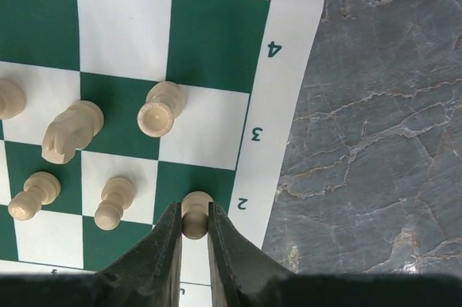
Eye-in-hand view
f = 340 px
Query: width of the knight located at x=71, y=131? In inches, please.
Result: 0.6 inches.
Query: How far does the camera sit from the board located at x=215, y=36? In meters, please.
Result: 0.138 meters.
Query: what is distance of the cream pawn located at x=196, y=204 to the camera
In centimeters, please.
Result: 15.1 centimeters.
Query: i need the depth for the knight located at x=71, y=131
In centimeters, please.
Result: 12.6 centimeters.
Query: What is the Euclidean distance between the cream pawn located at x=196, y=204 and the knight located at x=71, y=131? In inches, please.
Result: 2.4 inches.
